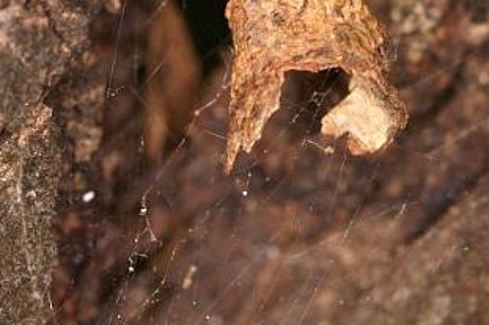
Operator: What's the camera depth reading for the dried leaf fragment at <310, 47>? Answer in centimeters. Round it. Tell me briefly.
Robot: Measured from the camera, the dried leaf fragment at <310, 47> is 18 cm away.
